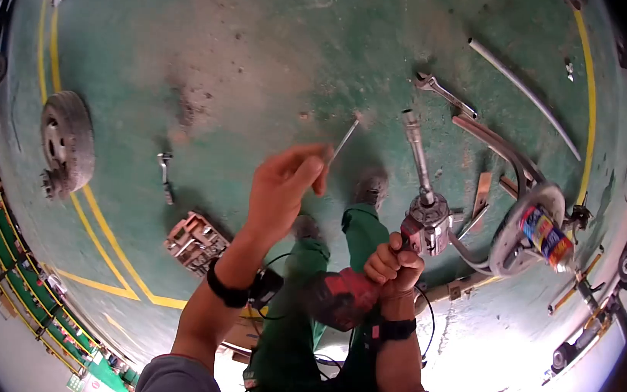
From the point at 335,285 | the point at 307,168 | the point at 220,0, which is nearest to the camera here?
the point at 307,168

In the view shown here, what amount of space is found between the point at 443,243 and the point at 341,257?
694 millimetres

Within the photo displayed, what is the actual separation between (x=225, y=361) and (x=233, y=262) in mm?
1318

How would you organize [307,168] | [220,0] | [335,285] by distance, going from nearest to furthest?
1. [307,168]
2. [335,285]
3. [220,0]

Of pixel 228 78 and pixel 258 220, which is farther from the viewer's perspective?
pixel 228 78

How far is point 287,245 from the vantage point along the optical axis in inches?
39.47

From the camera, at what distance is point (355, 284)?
0.34m

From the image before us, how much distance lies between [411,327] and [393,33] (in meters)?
0.79

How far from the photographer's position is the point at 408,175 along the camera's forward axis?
2.652 feet

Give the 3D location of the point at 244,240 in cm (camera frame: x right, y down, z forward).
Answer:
(-8.4, 5.4, 27.4)

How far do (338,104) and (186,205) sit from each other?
756 mm

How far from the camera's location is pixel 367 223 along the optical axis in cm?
67.3

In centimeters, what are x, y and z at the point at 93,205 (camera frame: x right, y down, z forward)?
(-135.6, 6.9, 97.7)

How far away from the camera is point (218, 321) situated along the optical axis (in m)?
0.29

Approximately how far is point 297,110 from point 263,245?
0.57m

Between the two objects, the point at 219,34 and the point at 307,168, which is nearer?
the point at 307,168

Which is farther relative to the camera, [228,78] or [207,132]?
[207,132]

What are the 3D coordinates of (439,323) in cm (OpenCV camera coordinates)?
(82.1, 82.4, 119.5)

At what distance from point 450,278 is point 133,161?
65.30 inches

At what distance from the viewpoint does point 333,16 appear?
1.887 feet

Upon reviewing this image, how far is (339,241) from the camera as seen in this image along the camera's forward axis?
38.10 inches

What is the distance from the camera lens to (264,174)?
0.874 ft

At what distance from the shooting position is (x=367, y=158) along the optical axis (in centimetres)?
77.7
